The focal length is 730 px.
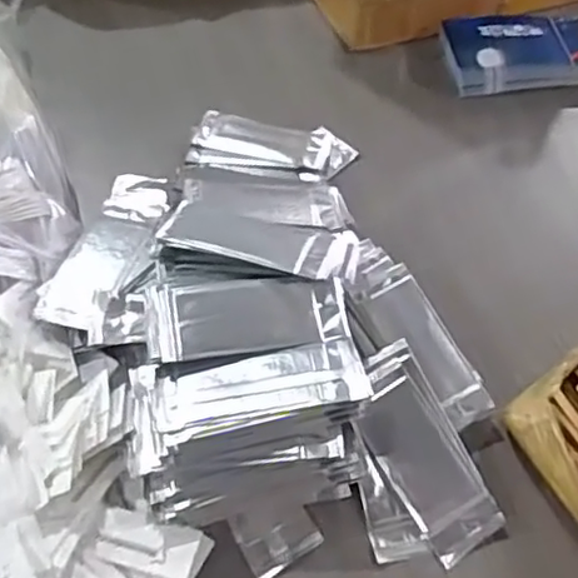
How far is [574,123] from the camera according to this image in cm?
67.1

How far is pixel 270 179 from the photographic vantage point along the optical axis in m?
0.628

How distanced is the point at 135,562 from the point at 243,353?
0.434 feet

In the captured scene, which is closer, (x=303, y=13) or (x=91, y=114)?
(x=91, y=114)

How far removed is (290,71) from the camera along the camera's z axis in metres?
0.714

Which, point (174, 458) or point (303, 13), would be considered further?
point (303, 13)

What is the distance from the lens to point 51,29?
28.68 inches

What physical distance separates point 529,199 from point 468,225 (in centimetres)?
6.2

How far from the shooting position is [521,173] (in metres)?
0.634

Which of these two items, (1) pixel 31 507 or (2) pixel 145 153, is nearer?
(1) pixel 31 507

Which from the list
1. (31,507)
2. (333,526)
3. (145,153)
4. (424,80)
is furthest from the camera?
(424,80)

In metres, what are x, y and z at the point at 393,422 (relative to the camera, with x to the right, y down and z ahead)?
(0.070, 0.087, 0.499)

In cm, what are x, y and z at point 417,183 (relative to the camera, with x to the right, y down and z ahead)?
(11.2, -9.3, 63.4)

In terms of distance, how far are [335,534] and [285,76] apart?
432mm

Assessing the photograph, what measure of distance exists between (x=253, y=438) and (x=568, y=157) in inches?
15.43

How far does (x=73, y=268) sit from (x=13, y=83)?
0.163 m

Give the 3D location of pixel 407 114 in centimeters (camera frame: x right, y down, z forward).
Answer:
(11.4, -16.8, 69.0)

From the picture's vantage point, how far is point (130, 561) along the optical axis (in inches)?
17.38

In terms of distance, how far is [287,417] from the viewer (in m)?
0.447

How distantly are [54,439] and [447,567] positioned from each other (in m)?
0.251

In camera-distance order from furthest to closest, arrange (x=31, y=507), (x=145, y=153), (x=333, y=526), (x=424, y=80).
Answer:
(x=424, y=80), (x=145, y=153), (x=333, y=526), (x=31, y=507)

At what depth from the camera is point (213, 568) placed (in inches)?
18.52

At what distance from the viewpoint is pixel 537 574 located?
0.478 meters
